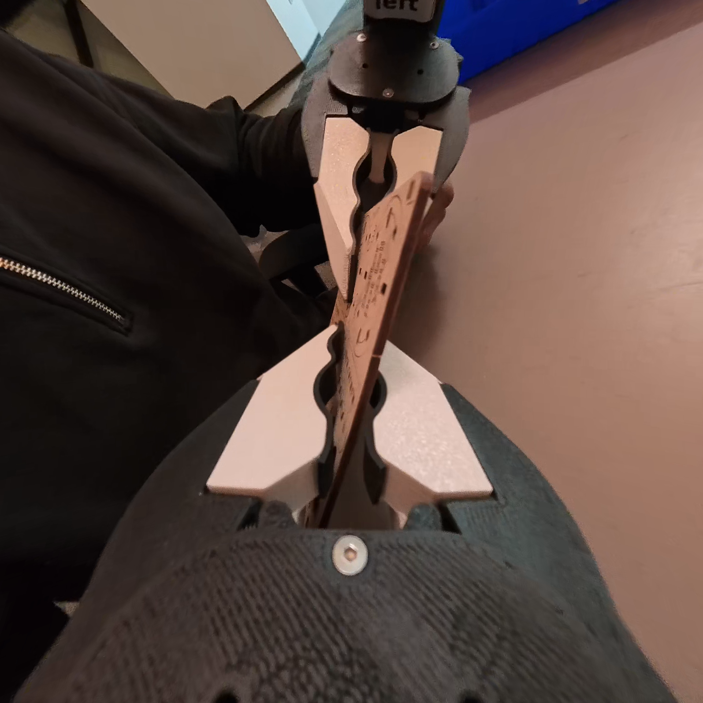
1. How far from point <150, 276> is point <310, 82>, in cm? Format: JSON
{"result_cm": 386.1}
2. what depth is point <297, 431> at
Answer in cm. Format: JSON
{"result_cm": 7.7}
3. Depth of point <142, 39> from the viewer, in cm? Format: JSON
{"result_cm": 322.4}
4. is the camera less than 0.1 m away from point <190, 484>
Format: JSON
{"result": true}
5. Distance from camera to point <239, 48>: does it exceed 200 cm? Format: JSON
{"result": true}
